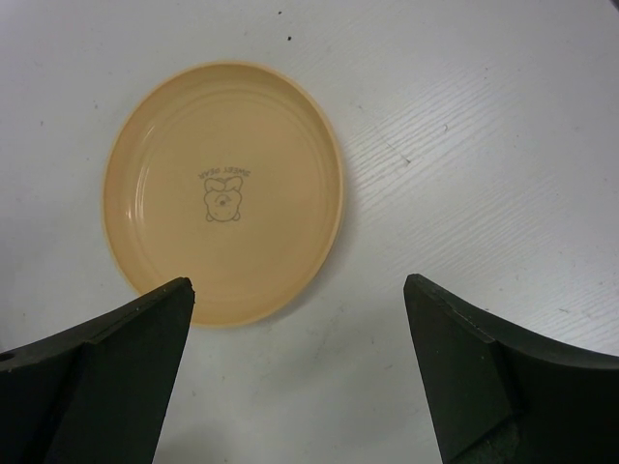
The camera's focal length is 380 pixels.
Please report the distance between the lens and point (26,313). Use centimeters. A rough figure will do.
36 centimeters
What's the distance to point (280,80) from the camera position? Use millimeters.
269 millimeters
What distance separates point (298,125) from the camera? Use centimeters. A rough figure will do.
28 centimeters
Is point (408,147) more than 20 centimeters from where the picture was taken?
yep
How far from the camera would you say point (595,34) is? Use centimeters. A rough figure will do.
27 centimeters
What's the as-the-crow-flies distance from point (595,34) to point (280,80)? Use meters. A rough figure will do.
0.22 meters
